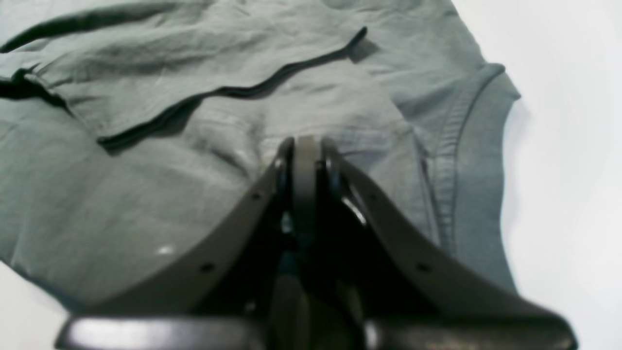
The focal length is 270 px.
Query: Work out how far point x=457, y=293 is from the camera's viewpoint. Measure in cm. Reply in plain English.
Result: From the lens, point x=457, y=293 is about 5.0 centimeters away.
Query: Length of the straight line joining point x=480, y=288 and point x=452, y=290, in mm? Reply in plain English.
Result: The distance from point x=480, y=288 to point x=452, y=290 is 6 millimeters.
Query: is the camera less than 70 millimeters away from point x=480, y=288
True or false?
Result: true
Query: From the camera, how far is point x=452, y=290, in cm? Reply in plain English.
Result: Measured from the camera, point x=452, y=290 is 5.1 centimeters away.
